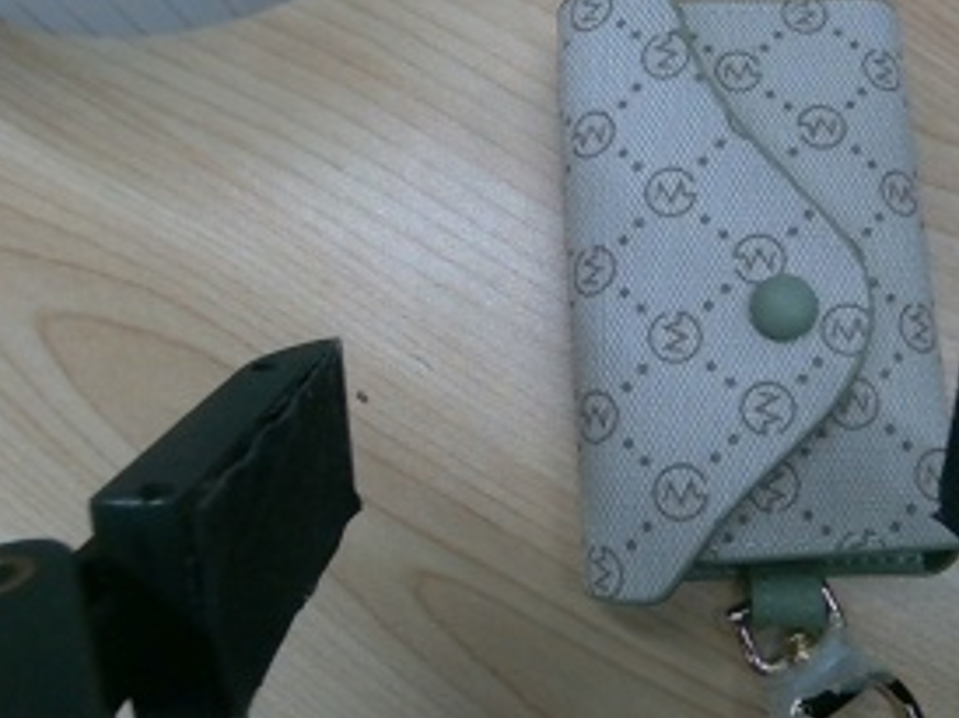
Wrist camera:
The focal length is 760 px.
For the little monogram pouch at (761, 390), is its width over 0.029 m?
yes
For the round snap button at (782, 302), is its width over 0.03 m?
no
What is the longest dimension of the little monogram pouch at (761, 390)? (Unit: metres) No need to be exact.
0.10 m
